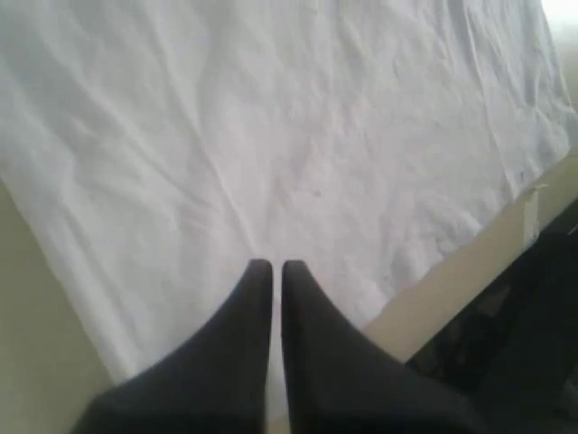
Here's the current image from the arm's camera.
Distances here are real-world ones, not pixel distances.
Between point (165, 340) and point (290, 15), what's the distance? -> 19.7cm.
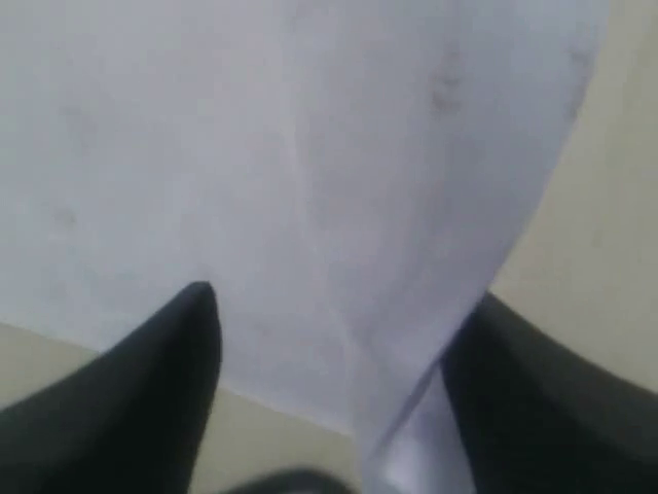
Between point (444, 159) and point (146, 293), what's the distance? -> 10.2cm.
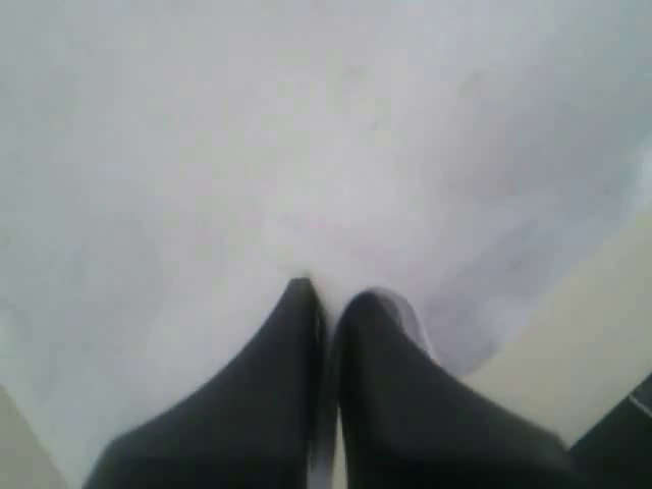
Between point (88, 185) and point (123, 101), what's the distance? -> 3.2cm.
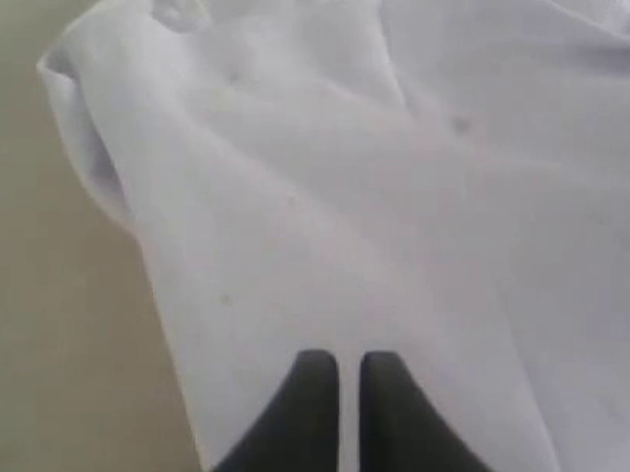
Between point (243, 83) and point (508, 357), what's the distance? -> 12.8cm.
